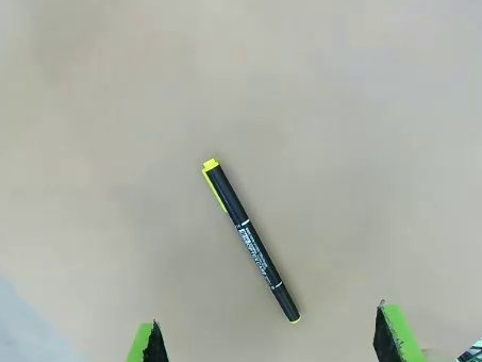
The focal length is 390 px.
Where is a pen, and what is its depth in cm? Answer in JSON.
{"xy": [248, 241], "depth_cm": 26.2}
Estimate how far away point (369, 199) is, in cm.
25.7
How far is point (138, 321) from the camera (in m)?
0.299
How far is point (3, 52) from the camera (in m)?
0.252
